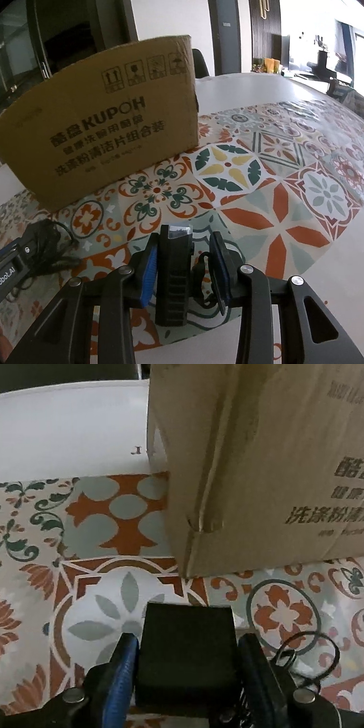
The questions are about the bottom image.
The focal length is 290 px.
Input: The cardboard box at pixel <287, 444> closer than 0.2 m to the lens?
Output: yes
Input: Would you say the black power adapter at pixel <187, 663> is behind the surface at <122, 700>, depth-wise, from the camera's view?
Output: yes
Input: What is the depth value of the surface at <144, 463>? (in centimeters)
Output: 26.2
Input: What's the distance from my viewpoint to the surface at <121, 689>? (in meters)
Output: 0.083
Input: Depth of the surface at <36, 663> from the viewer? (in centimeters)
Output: 13.3
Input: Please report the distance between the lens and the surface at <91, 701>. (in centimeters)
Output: 7.2
